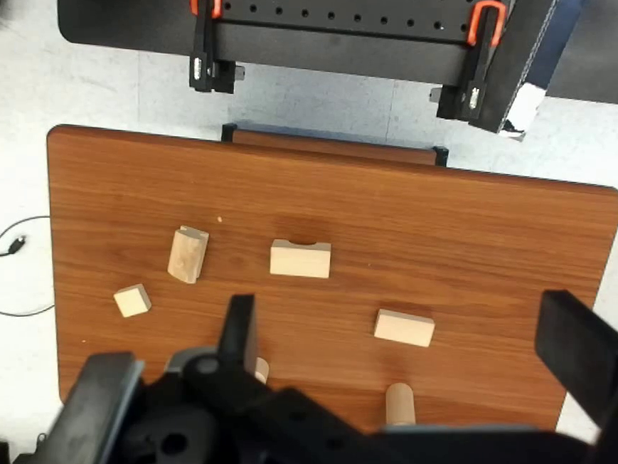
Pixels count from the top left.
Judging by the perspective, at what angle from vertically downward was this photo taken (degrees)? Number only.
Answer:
17
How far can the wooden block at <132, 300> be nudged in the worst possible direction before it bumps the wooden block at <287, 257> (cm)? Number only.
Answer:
15
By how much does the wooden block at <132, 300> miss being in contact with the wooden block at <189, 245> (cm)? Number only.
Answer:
5
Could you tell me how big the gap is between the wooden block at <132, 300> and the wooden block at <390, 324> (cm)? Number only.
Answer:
25
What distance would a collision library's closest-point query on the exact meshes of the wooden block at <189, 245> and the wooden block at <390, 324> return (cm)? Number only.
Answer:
20
